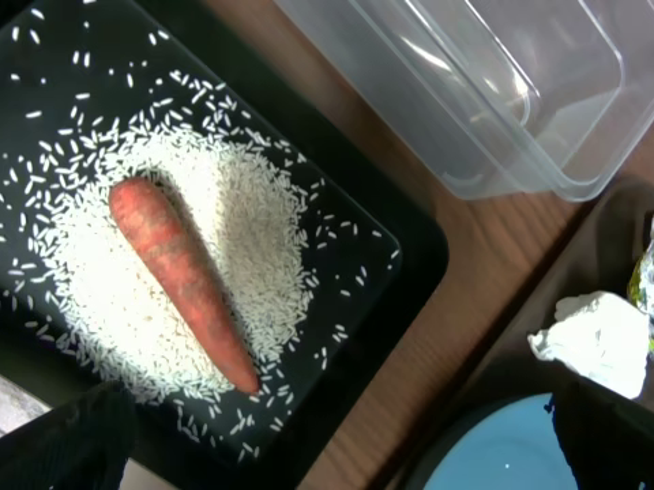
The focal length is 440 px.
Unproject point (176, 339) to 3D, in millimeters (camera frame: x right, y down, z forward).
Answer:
(-81, 51, 242)

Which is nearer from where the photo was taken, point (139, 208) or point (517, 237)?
point (139, 208)

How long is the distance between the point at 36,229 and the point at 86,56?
3.74 inches

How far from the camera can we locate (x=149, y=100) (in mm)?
245

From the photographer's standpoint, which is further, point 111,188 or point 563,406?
point 111,188

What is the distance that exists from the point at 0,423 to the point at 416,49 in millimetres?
274

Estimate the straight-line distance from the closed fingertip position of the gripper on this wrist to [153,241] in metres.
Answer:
0.15

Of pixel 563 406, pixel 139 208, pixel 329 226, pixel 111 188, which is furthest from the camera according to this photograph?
pixel 329 226

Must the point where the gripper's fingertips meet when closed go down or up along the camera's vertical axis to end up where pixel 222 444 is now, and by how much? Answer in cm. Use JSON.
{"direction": "down", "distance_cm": 7.8}

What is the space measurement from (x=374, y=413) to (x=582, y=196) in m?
0.17

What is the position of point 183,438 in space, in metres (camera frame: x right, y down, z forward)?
(-0.078, 0.105, 0.242)

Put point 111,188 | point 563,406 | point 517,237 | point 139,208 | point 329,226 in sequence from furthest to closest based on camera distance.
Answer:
1. point 517,237
2. point 329,226
3. point 111,188
4. point 139,208
5. point 563,406

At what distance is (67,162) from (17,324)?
0.279ft

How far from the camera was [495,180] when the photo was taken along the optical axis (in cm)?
25.0

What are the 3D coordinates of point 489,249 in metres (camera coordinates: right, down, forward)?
(0.115, 0.003, 0.309)

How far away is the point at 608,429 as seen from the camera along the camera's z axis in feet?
0.25

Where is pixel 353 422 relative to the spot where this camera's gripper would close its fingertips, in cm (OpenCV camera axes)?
(1.4, 7.6, 17.8)

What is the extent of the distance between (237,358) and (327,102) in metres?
0.16

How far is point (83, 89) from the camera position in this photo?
0.24 m

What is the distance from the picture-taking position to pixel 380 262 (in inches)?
11.08

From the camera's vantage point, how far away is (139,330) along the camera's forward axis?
237 millimetres

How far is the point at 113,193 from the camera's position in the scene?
22.0 centimetres

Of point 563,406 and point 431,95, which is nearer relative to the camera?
point 563,406

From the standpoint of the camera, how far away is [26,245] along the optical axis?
22.5 cm

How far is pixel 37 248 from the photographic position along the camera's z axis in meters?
0.23

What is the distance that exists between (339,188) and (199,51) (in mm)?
111

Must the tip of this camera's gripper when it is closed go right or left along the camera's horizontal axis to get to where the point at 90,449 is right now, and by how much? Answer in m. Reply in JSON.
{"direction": "left", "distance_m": 0.045}
